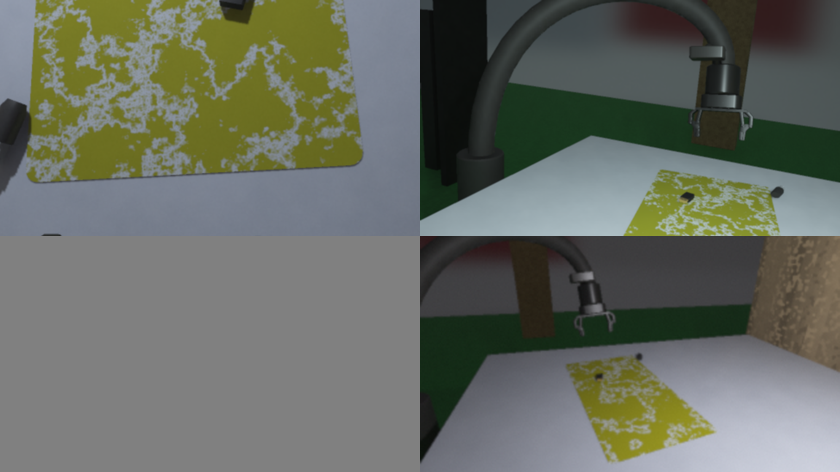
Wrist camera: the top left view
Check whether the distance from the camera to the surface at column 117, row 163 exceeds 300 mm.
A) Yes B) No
B
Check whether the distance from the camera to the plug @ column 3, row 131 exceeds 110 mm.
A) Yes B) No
A
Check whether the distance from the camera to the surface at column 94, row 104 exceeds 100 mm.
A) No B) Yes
B
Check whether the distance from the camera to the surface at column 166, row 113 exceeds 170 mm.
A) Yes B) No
A
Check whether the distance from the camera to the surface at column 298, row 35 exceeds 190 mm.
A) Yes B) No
A
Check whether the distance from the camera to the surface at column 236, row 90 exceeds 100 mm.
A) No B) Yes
B
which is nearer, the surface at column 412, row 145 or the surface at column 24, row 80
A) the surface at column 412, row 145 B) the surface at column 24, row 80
A
